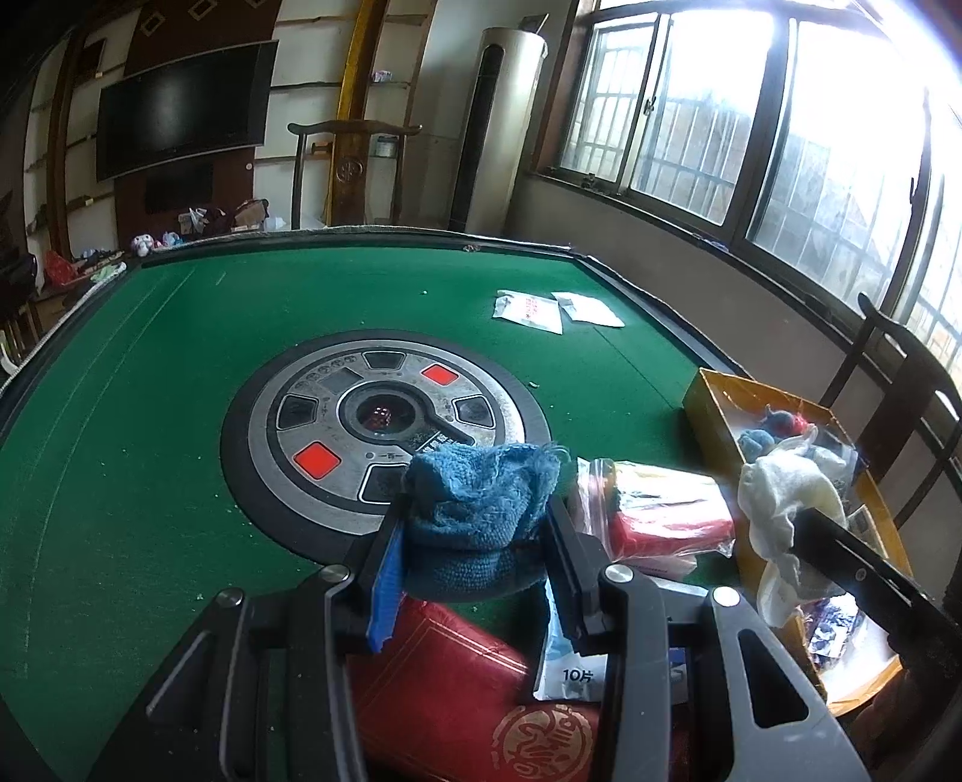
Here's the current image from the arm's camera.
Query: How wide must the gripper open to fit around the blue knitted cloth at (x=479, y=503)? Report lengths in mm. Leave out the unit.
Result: 37
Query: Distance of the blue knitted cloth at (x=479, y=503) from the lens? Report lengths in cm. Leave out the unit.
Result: 9.6
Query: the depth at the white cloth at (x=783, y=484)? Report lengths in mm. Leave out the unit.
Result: 92
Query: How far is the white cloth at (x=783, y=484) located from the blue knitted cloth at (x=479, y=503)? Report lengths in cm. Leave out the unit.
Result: 10.3
